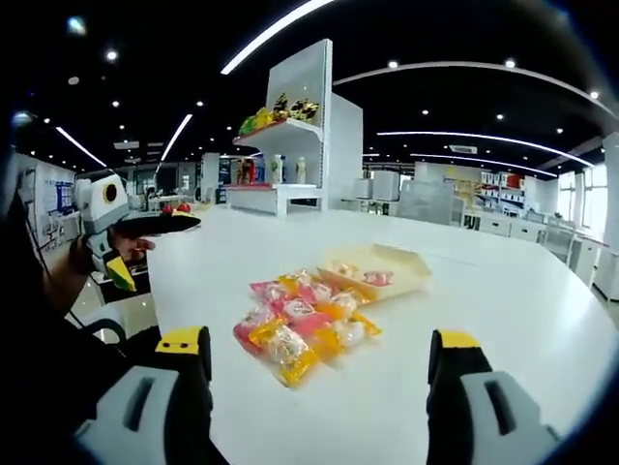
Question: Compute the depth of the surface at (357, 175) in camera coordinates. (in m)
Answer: 3.492

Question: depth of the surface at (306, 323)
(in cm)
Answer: 21.1

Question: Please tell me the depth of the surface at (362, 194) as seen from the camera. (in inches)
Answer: 108.4

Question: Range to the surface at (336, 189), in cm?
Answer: 308.6

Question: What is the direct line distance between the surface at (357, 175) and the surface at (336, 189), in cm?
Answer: 68.0

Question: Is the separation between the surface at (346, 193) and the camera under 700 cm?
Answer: yes

